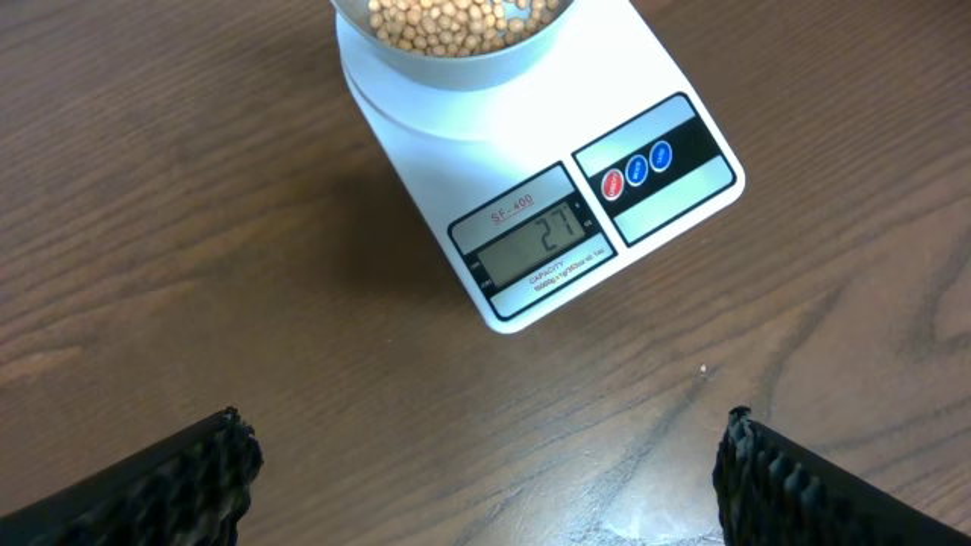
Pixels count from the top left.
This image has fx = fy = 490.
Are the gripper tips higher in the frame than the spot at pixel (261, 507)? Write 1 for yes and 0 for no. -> 1
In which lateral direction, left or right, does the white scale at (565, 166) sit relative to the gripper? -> right
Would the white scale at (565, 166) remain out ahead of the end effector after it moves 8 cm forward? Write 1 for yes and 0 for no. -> 1
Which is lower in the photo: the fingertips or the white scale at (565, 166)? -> the fingertips
